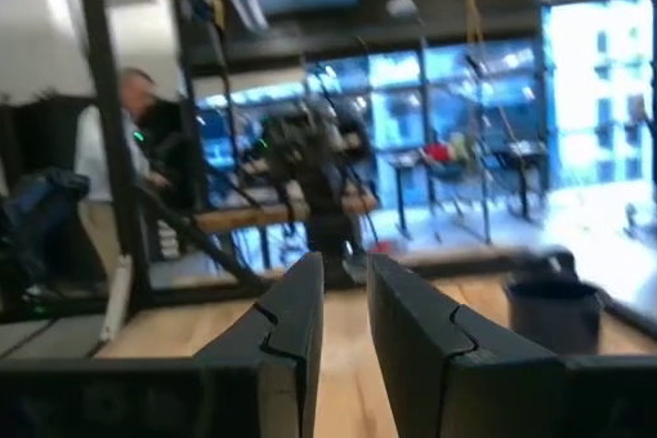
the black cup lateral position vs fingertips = right: 22.3 centimeters
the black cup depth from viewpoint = 42.0 centimeters
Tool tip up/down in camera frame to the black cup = down
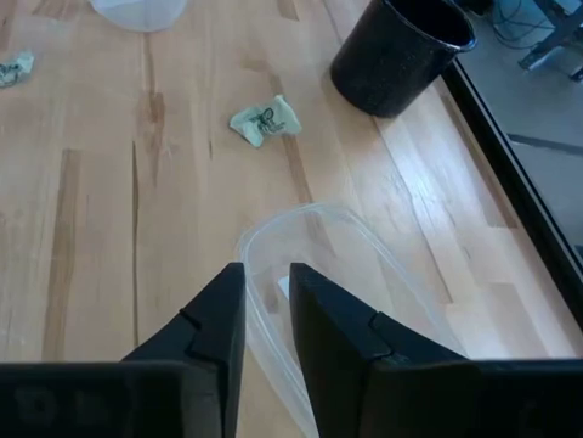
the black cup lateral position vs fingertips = right: 12.5 centimeters
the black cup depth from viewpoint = 31.4 centimeters
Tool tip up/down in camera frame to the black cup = up
